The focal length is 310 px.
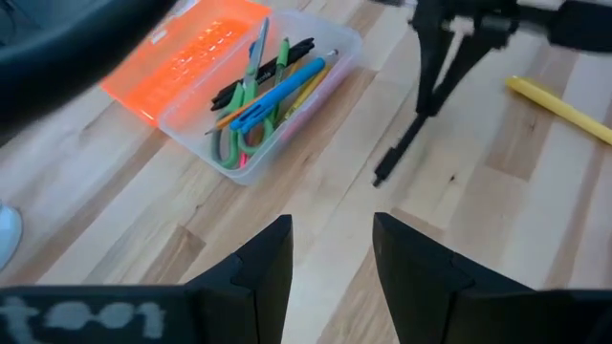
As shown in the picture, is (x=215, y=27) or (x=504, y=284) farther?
(x=215, y=27)

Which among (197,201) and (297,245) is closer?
(297,245)

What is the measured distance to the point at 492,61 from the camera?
0.334 meters

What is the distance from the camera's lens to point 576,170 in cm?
26.0

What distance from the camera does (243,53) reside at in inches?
14.71

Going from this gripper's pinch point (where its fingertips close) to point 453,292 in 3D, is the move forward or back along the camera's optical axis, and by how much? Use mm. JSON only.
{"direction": "back", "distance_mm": 50}

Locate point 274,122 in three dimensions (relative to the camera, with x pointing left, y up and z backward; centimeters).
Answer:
(3.5, 5.6, -32.9)

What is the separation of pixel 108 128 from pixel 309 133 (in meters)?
0.266

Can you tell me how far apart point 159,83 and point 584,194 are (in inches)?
18.78

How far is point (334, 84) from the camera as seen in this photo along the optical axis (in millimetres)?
338

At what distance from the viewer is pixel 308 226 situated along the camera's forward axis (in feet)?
0.917

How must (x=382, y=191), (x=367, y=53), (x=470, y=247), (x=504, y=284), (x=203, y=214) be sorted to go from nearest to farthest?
(x=504, y=284) → (x=470, y=247) → (x=382, y=191) → (x=203, y=214) → (x=367, y=53)

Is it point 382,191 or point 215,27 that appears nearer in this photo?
point 382,191

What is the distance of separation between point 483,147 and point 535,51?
0.143 metres

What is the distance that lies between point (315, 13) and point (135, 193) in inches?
13.11

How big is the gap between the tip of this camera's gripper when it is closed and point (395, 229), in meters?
0.024

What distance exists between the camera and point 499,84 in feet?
1.042

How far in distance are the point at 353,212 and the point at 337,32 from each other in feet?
0.707

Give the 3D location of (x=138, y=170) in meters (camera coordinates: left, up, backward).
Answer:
(0.194, 0.006, -0.351)

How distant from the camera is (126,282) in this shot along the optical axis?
0.285m

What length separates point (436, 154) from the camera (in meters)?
0.292

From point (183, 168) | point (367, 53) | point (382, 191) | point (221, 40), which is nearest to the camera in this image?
point (382, 191)

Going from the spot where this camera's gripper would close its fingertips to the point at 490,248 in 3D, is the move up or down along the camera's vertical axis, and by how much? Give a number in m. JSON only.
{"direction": "down", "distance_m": 0.039}

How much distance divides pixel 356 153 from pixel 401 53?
149 millimetres

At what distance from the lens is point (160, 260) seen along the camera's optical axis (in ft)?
0.953

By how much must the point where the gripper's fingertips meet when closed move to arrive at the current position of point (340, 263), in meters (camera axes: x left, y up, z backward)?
(-0.017, -0.054, -0.149)

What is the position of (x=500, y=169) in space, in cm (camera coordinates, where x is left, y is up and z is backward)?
(-17.1, 0.5, -27.3)
